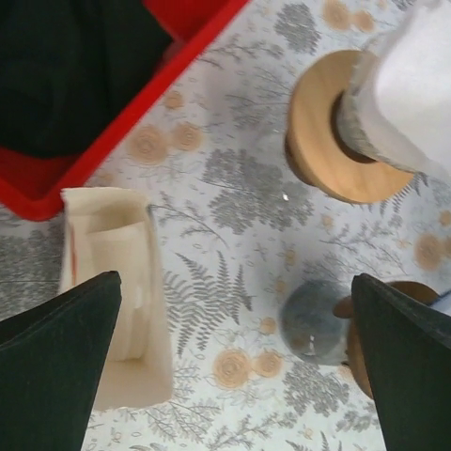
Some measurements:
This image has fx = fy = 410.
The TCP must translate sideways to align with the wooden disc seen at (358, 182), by 8.9 centimeters to the right.
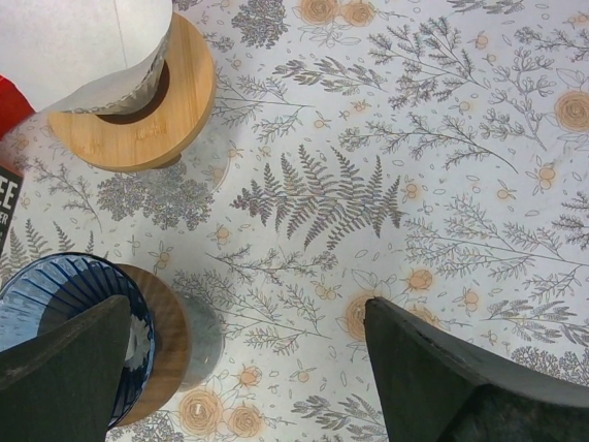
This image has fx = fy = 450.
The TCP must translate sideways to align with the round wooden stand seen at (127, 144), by 7.9 centimeters to the left.
